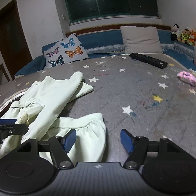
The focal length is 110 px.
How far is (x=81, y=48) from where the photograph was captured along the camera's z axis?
1510 millimetres

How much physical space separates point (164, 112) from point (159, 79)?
5.15 inches

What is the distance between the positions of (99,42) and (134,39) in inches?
21.33

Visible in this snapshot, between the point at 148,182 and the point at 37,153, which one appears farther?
the point at 37,153

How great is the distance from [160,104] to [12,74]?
303.1cm

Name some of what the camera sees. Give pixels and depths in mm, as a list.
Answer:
- star-print table (143, 90): 245 mm

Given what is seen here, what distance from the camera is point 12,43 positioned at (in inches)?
67.58

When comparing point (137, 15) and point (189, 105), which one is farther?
point (137, 15)

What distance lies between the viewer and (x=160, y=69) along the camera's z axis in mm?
319

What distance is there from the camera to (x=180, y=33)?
122.1 cm

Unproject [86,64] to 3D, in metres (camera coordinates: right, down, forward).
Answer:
(-0.044, -0.133, 0.437)

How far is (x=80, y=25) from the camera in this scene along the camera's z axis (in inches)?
79.32

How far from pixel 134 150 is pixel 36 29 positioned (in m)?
2.296

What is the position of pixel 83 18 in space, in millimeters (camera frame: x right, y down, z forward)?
(-334, -1807, 2049)

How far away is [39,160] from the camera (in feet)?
0.170

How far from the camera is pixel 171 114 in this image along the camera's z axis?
0.571ft

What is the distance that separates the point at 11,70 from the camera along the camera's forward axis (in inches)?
81.91
